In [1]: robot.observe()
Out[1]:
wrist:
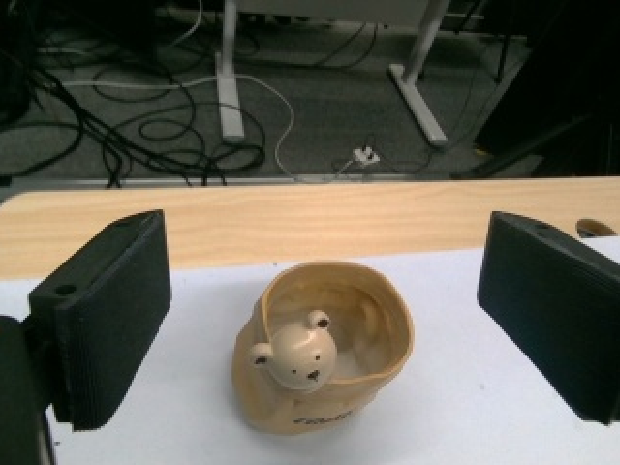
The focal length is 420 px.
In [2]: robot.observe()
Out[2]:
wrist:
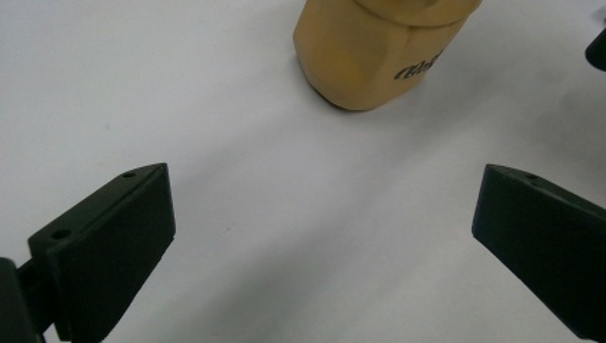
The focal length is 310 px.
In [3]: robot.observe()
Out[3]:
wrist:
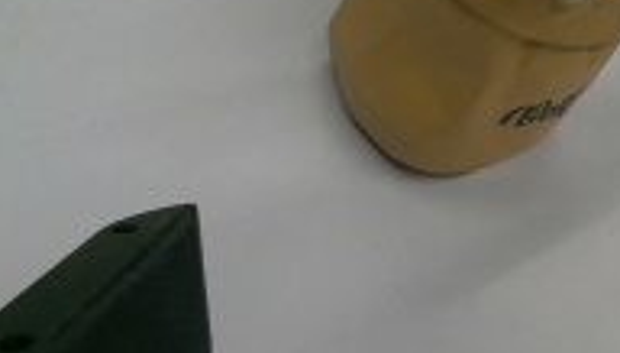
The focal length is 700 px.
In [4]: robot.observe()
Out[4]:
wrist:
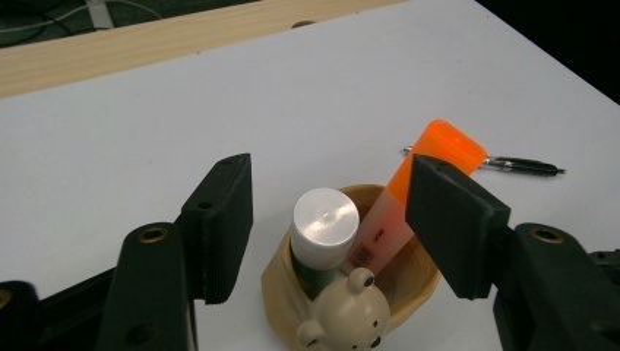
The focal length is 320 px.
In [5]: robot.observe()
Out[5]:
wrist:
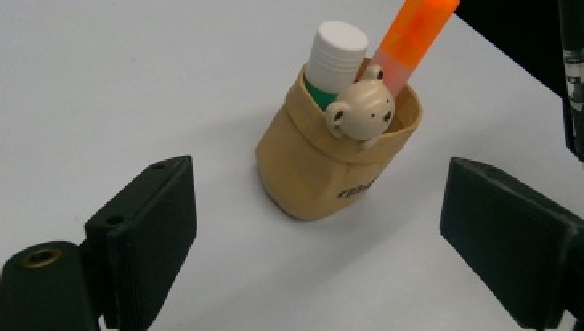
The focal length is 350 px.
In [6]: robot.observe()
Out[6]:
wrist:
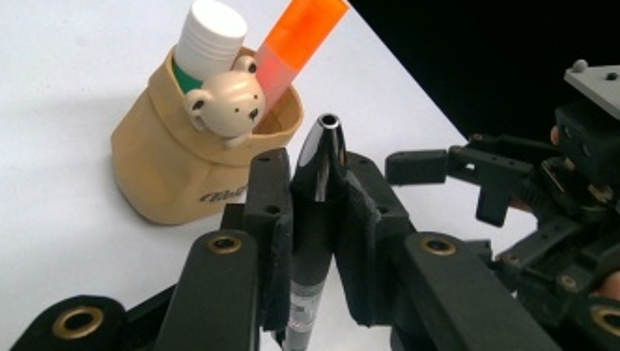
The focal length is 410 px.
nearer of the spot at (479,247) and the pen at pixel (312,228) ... the pen at pixel (312,228)
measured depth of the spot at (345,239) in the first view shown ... 0.37m
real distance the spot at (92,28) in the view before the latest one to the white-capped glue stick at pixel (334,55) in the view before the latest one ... 0.22m
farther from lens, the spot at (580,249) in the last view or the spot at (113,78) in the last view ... the spot at (113,78) in the last view
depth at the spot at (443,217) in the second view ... 0.16m
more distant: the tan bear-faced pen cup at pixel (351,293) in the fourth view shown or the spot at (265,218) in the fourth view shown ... the spot at (265,218) in the fourth view shown
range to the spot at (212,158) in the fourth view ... 0.25m
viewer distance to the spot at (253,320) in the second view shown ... 0.13m
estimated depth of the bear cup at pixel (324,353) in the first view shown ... 0.17m
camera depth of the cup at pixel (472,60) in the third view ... 0.18m
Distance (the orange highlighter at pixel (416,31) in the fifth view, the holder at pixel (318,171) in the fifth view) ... 0.09m
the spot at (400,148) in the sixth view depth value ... 0.43m
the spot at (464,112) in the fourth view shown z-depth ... 0.32m
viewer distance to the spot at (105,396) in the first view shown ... 0.07m
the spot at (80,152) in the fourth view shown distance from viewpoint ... 0.24m
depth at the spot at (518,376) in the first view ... 0.29m
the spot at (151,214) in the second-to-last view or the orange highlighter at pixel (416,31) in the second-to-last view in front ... the spot at (151,214) in the second-to-last view
